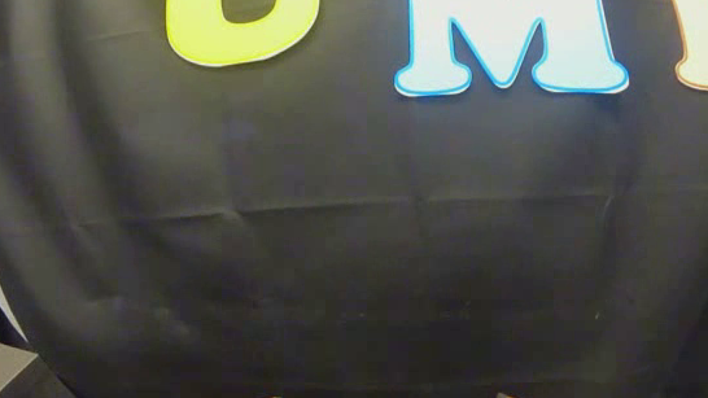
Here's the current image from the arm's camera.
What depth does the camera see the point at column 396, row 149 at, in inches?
~25.0 inches
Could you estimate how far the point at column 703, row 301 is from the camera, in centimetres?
~58.7 centimetres
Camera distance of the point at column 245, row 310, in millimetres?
~722 millimetres
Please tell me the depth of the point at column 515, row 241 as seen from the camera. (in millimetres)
~625 millimetres
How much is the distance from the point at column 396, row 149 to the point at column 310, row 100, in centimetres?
~16.0 centimetres
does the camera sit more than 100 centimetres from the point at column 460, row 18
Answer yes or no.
no
